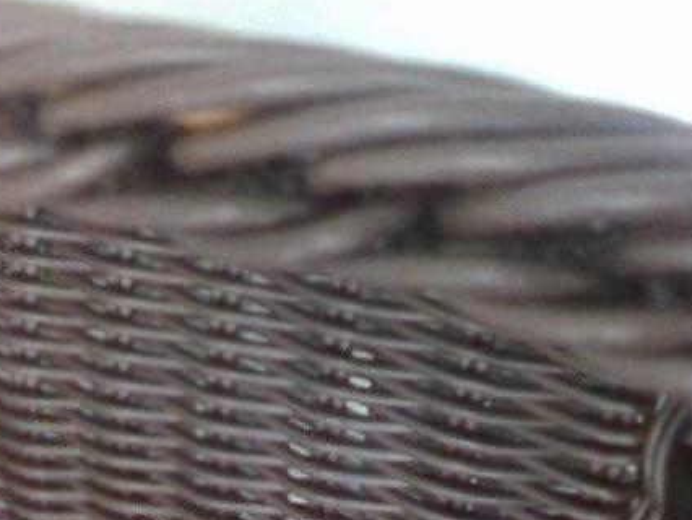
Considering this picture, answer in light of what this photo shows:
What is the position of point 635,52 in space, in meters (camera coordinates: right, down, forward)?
(0.046, -0.033, 0.157)

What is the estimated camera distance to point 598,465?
0.18m

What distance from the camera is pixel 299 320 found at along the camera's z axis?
0.624 feet

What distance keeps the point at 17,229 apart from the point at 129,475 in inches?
2.21

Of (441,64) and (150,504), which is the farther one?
(150,504)

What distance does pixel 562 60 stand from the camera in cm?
16.1

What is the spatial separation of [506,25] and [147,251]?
8.0 centimetres

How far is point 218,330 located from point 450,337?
46 mm

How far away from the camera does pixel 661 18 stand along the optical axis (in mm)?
154

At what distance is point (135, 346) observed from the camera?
0.20m

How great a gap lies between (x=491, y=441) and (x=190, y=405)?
0.06m

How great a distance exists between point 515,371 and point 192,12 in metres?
0.09

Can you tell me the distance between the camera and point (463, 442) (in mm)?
189

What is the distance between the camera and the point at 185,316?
0.20 m

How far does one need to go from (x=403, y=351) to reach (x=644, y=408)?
4.5 cm

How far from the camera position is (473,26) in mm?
164

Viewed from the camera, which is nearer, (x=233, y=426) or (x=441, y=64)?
(x=441, y=64)

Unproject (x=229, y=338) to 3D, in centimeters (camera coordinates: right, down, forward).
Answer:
(-2.3, 1.5, 19.4)

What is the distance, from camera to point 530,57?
163mm

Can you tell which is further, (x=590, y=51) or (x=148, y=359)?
(x=148, y=359)

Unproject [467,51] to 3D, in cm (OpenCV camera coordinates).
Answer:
(2.0, -3.5, 16.6)
